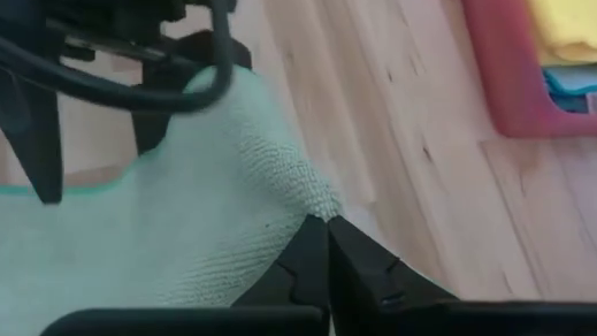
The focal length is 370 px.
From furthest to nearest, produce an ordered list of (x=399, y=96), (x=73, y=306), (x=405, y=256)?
(x=399, y=96), (x=405, y=256), (x=73, y=306)

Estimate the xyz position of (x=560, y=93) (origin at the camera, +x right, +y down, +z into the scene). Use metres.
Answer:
(0.217, -0.061, 0.313)

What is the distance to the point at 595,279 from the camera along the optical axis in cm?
32.5

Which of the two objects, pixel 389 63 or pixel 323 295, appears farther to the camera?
pixel 389 63

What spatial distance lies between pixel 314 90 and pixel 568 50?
209 mm

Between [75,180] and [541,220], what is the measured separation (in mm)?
376

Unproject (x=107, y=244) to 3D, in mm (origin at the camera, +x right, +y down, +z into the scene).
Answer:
(-127, 51, 244)

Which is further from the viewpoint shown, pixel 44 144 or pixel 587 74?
pixel 587 74

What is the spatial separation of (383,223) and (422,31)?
0.630 feet

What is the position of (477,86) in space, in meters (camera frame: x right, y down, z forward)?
(0.169, -0.076, 0.355)

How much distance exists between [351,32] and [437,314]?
1.086ft

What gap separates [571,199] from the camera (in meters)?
0.342

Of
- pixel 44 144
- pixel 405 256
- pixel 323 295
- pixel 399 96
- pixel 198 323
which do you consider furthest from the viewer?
pixel 399 96

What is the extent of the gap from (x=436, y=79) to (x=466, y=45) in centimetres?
5.6

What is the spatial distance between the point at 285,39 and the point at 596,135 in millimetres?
297

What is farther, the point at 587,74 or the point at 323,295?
the point at 587,74

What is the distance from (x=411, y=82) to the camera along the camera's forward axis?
34.0 centimetres

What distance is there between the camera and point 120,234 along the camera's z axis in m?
0.246

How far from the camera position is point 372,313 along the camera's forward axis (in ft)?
0.208

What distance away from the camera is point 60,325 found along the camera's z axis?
0.035 m

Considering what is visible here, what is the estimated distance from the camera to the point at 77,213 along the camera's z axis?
0.823 ft

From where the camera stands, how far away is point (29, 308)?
0.230m

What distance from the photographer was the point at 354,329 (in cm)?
7.4
